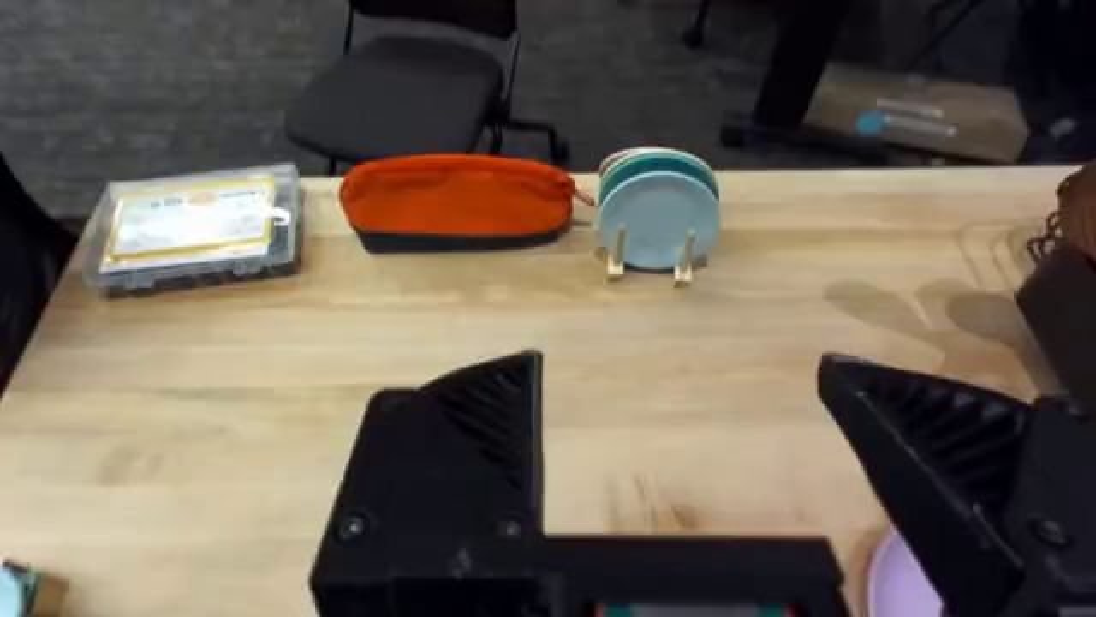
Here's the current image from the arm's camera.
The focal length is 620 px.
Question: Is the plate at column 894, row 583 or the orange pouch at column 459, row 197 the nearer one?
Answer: The plate

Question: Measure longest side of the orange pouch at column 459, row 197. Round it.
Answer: Around 23 centimeters

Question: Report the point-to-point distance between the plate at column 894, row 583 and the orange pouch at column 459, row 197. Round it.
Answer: Around 50 centimeters

